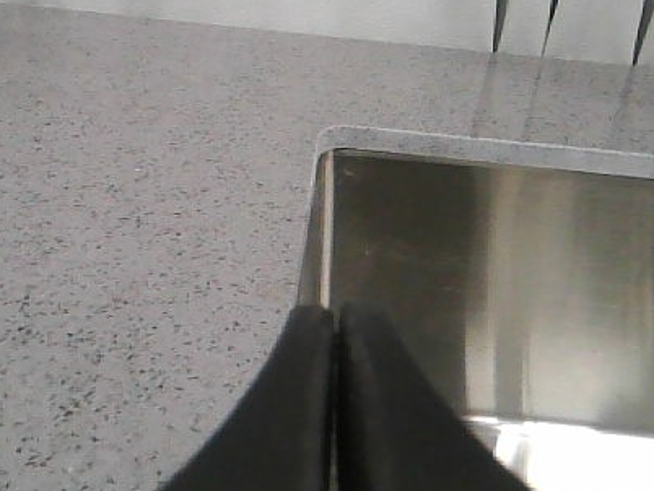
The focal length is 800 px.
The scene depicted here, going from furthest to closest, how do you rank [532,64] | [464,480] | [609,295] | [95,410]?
[532,64]
[609,295]
[95,410]
[464,480]

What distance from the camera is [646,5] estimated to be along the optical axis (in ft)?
1.954

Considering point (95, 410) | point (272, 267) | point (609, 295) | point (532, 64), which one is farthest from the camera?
point (532, 64)

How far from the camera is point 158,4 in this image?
61.2 cm

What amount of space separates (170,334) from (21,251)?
3.33 inches

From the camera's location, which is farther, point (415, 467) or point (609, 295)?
point (609, 295)

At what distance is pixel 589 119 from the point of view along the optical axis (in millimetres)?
514

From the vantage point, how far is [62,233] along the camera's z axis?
13.73 inches

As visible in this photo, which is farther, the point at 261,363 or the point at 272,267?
the point at 272,267

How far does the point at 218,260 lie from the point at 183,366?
65mm

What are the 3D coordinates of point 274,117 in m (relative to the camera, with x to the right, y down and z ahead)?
(-0.032, -0.076, 0.474)

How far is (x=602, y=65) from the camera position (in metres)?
0.608

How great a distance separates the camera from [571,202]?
18.18 inches

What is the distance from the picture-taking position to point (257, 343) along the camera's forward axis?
0.971ft

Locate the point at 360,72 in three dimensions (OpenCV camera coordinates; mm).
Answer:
(23, -121, 549)

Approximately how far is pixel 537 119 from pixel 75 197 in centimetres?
29.0

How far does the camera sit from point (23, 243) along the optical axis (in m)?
0.340

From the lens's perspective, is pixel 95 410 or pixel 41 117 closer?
pixel 95 410

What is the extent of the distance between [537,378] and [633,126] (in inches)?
6.85

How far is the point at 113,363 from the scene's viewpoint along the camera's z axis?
28.2cm

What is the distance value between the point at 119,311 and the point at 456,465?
0.807 feet

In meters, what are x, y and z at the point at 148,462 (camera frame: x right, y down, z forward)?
(-0.053, 0.064, 0.248)

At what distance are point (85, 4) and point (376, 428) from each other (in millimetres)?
605
